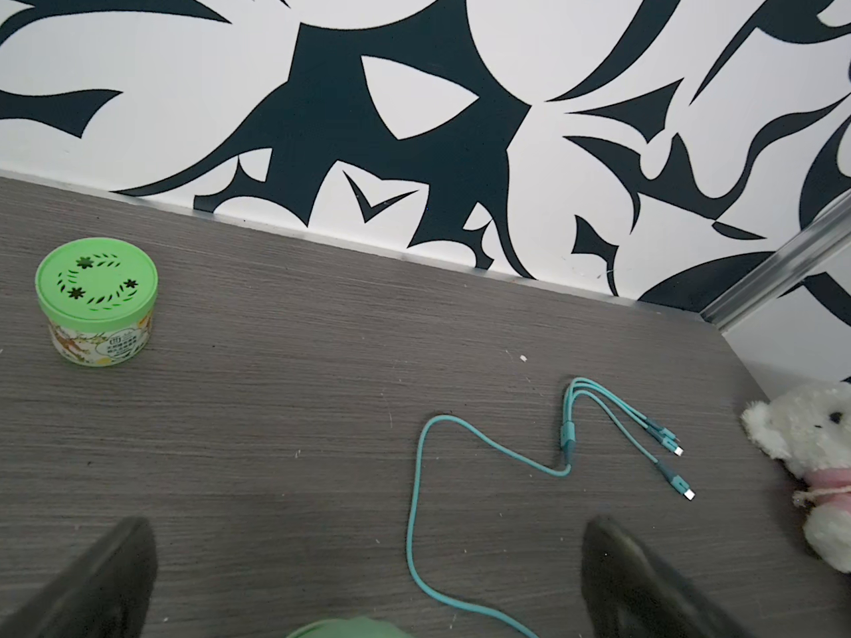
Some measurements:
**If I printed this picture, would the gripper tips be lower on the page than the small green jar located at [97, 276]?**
Yes.

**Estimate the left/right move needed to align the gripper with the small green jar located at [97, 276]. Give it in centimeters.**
The lateral move that lines the hand up with the small green jar located at [97, 276] is 16.8 centimeters to the left.

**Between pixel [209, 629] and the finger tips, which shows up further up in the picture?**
The finger tips are further up in the picture.

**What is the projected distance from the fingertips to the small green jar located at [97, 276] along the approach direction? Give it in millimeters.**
The approach depth from the fingertips to the small green jar located at [97, 276] is about 197 millimeters.

